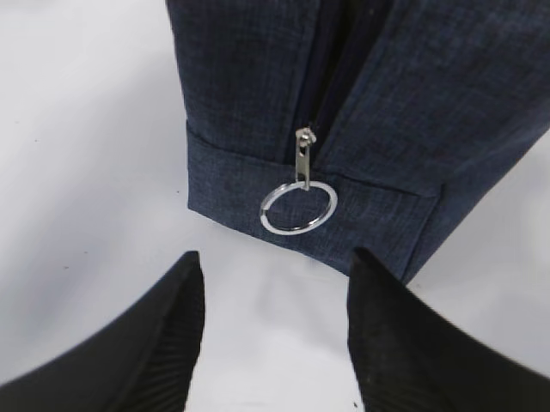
Measured from the camera, the spot at (144,270) is 235 millimetres away.
Measured from the camera, the spot at (131,208) is 257 millimetres away.
Measured from the camera, the spot at (486,267) is 220 millimetres away.
Measured from the camera, the spot at (179,93) is 304 millimetres away.
Measured from the camera, the spot at (319,151) is 141 millimetres away.
Measured from the camera, the spot at (57,281) is 237 millimetres away.
The distance between the lens and the spot at (173,350) is 90 millimetres.
